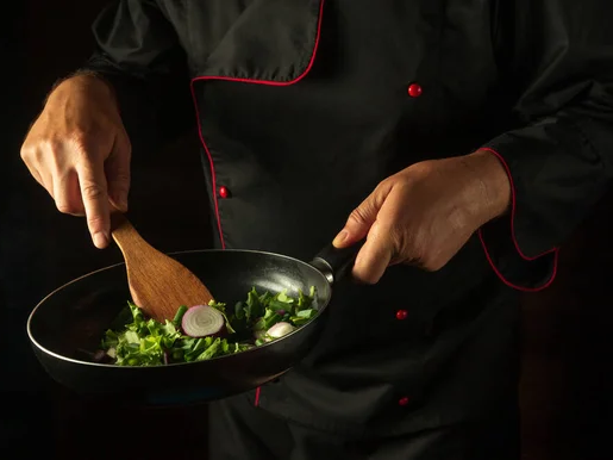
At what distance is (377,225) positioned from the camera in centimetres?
72

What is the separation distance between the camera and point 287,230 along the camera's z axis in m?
0.97

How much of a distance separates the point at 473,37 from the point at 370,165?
0.18 meters

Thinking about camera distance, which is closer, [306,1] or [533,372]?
[306,1]

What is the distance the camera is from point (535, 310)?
1.36m

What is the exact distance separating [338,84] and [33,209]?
59 cm

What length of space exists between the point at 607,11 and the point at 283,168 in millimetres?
407

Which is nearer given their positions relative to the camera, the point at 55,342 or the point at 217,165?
the point at 55,342

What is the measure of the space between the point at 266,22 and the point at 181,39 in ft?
0.49

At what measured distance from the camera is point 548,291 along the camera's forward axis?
135cm

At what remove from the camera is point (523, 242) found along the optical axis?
2.79 feet

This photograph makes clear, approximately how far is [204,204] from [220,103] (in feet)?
1.56

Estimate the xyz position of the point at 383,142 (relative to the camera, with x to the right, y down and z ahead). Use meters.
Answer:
(0.09, -0.10, 0.90)

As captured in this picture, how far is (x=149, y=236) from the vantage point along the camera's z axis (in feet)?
4.66

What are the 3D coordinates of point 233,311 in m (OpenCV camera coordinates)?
(-0.08, 0.09, 0.88)

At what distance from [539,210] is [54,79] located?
85 cm

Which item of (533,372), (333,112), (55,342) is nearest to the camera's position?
(55,342)

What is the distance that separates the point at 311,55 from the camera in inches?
35.0

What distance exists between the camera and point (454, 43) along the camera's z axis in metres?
0.88

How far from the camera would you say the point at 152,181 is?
1415mm

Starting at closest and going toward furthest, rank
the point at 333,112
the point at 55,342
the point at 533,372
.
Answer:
the point at 55,342
the point at 333,112
the point at 533,372

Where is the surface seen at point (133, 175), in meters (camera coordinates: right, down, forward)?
(-0.32, -0.10, 1.41)

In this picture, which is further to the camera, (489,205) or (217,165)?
(217,165)
